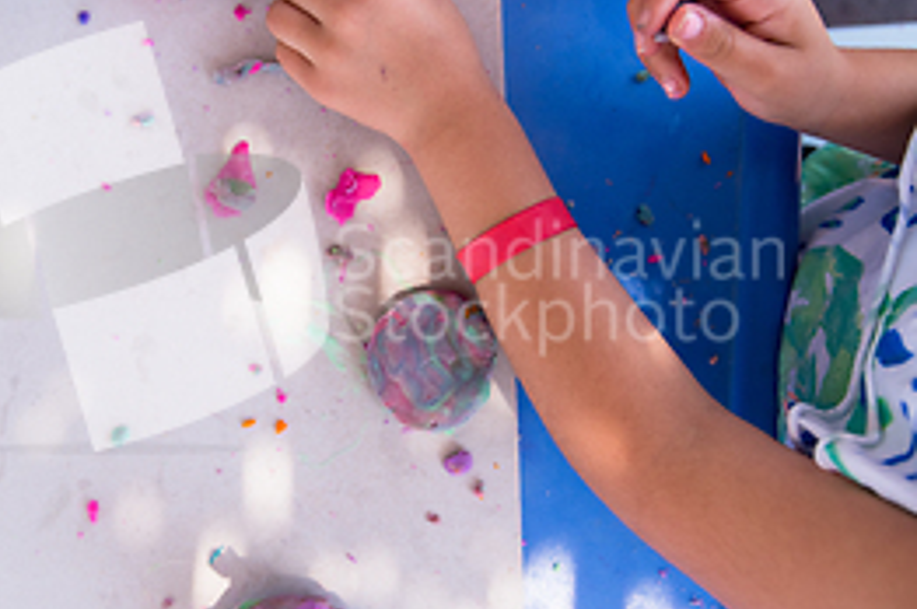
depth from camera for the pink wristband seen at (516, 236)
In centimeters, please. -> 46.4
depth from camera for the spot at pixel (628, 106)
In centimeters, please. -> 50.2
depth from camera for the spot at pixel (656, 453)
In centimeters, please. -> 43.2
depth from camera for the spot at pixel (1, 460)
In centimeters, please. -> 48.4
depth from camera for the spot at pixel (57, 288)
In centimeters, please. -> 48.8
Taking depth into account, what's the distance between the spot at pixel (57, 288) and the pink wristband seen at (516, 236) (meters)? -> 0.183
